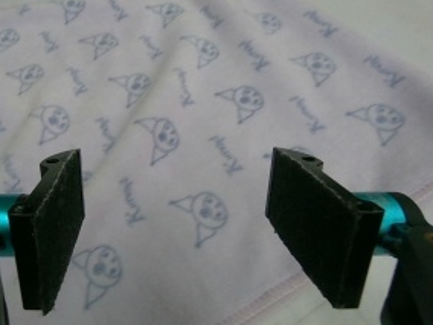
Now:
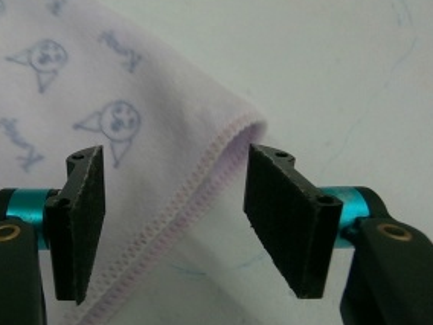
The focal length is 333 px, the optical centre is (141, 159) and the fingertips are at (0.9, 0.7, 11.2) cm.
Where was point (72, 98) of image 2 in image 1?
[342, 94]
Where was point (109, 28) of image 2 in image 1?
[374, 54]
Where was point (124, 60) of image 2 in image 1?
[385, 78]
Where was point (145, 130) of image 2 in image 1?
[410, 126]
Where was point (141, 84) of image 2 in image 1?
[403, 96]
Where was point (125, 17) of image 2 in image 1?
[390, 49]
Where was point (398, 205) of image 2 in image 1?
out of view
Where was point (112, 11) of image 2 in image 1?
[375, 44]
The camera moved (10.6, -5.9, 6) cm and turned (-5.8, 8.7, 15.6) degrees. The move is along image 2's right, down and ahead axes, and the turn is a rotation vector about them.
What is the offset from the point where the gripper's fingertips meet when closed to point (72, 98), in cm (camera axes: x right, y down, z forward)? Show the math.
Match in image 1: (342, 94)
Lens distortion: small
Without the rotation = (342, 94) rotated by (5.8, -8.7, -15.6) degrees = (256, 21)
Disparity in x = 256 - 72 = 184 px
Pixels from centre = 256 - 141 = 115 px
Depth = (focal length * move right - pixels from centre * move ahead) / disparity = (333 * 10.6 - 115 * 6) / 184 = (3529.8 - 690) / 184 = 2839.8 / 184 = 15.4 cm
Right of the camera = (x - centre x) * depth / focal length = (72 - 141) * 15.4 / 333 = -3.2 cm
Down from the camera = (y - centre y) * depth / focal length = (98 - 159) * 15.4 / 333 = -2.8 cm
Offset = (right, down, depth) - fingertips = (-3.2, -2.8, 15.4) - (0.9, 0.7, 11.2) = (-4.1, -3.5, 4.2) cm
Between the fingers? no
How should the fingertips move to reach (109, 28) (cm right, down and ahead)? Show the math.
Match in image 1: (374, 54)
Lens distortion: small
Without the rotation = (374, 54) rotated by (5.8, -8.7, -15.6) degrees = (276, -25)
Disparity in x = 276 - 109 = 167 px
Pixels from centre = 276 - 141 = 135 px
Depth = (focal length * move right - pixels from centre * move ahead) / disparity = (333 * 10.6 - 135 * 6) / 167 = (3529.8 - 810) / 167 = 2719.8 / 167 = 16.3 cm
Right of the camera = (x - centre x) * depth / focal length = (109 - 141) * 16.3 / 333 = -1.6 cm
Down from the camera = (y - centre y) * depth / focal length = (28 - 159) * 16.3 / 333 = -6.4 cm
Offset = (right, down, depth) - fingertips = (-1.6, -6.4, 16.3) - (0.9, 0.7, 11.2) = (-2.5, -7.1, 5.1) cm
Between the fingers? no
